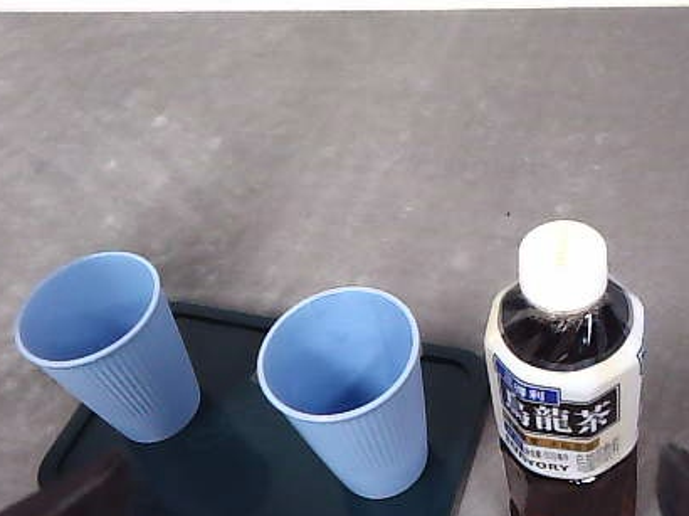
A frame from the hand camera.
Stitching this image onto the left end of a panorama, would the dark tray at (x=236, y=486) sit nearer the stitch line than the far edge? no
A time-of-flight sensor at the camera times light round trips. Which gives the shorter round trip: the white cap at (x=565, y=251) or the blue cup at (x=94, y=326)? the white cap
If the blue cup gets picked up only if it is not farther from the camera than the white cap at (x=565, y=251), does the blue cup get picked up? no
If the left and right halves of the photo were swapped, would the blue cup end up in the right half? yes
Suppose the bottle at (x=565, y=333) is dragged straight away from the blue cup. Which way does it move in the camera's view, right or left? right
Would the bottle at (x=565, y=333) be cut away before the middle if you cropped the photo bit by bit from its right side? yes
